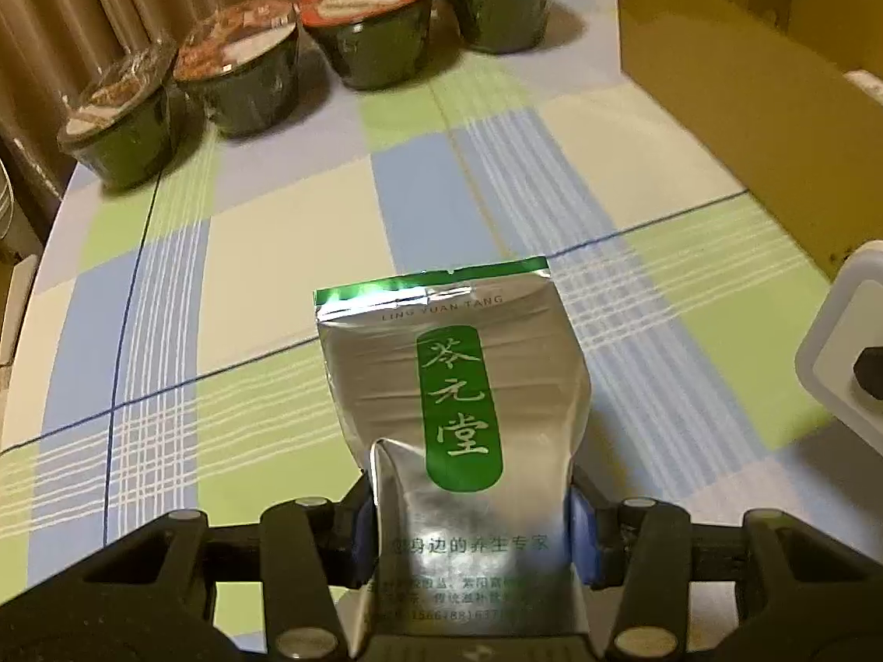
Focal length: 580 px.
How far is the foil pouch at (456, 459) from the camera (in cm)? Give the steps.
Real span ≈ 5.4 cm
Opposite edges: (368, 475), (582, 437)
Apparent span = √((582 - 368)² + (475 - 437)²) = 217 px
Distance from the camera = focal length × real span / apparent span = 580 × 5.4 / 217 = 14.4 cm
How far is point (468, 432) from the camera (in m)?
0.14
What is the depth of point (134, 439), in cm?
32.6
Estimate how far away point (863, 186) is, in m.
0.25
